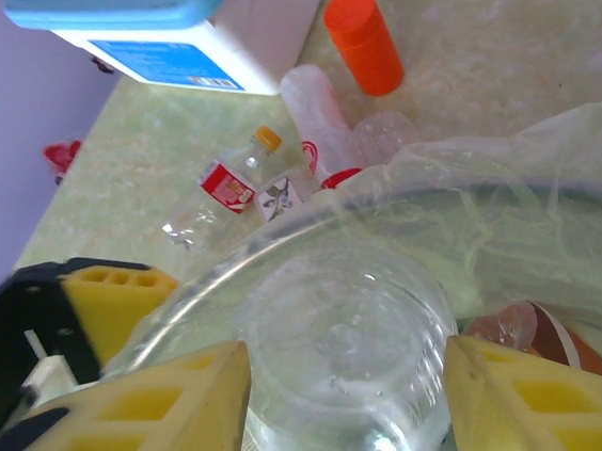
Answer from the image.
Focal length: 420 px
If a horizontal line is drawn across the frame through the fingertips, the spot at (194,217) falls above it.
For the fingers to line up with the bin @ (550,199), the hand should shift 2 inches right.
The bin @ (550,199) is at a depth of 4 inches.
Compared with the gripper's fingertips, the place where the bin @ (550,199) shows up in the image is higher.
